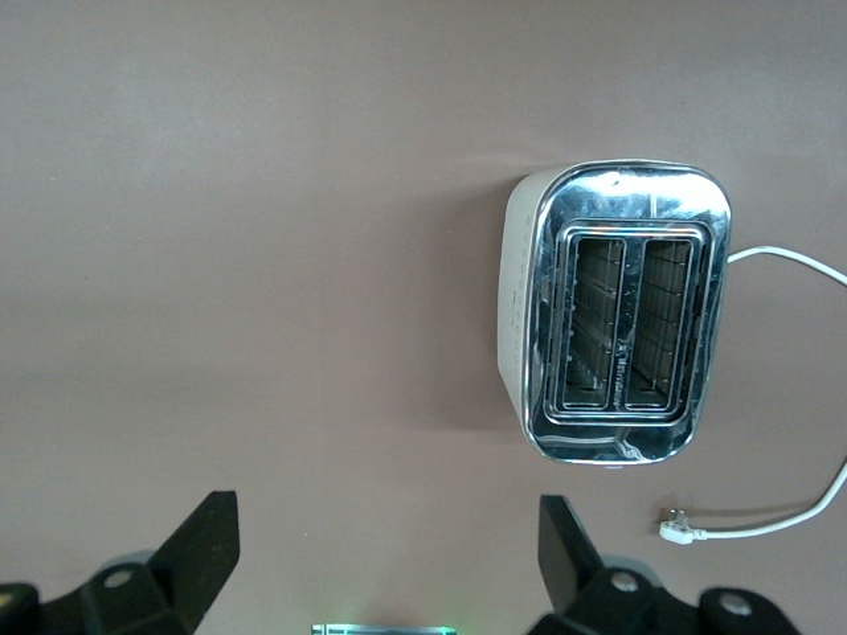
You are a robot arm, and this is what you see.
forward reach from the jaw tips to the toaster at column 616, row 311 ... 24cm.
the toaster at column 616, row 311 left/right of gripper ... Right.
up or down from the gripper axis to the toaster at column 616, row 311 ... Up.
